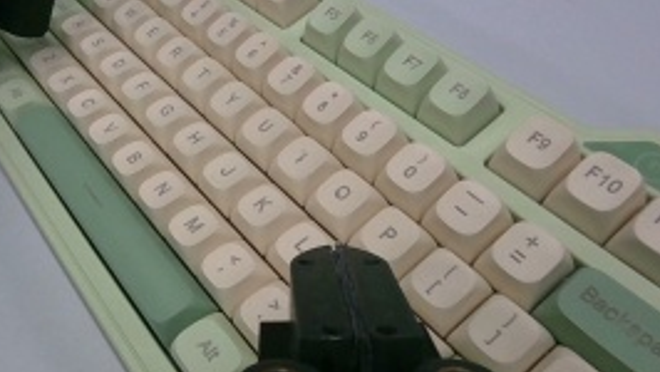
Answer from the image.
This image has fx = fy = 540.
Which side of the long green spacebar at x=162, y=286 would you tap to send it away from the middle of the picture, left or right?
Right
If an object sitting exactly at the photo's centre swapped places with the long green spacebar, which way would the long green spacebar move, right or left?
Right
